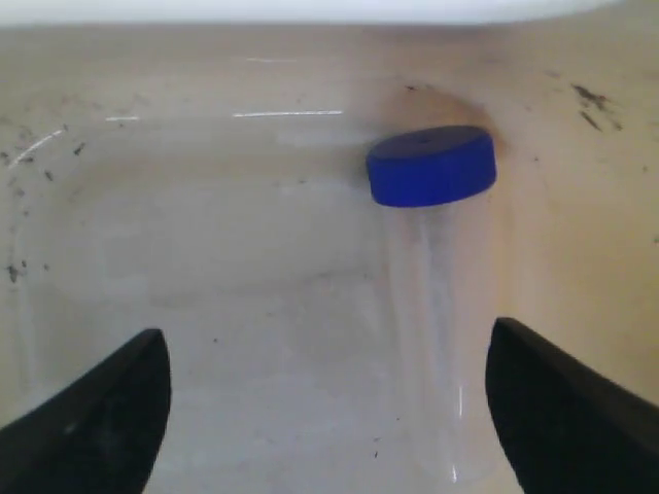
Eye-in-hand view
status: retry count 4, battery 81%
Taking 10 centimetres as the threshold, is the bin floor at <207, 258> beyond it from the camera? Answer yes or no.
yes
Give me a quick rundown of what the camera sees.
A clear tube with a blue lid lies in a pale, scuffed bin or tray with dark specks scattered around. Two dark gripper fingers reach in from the lower corners, and a white edge runs along the top of the view.
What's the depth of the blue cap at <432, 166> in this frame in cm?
12.1 centimetres
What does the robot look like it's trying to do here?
It seems to be lining up to pick up the capped tube.
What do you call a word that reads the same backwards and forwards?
It's called a palindrome.
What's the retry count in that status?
4 retries
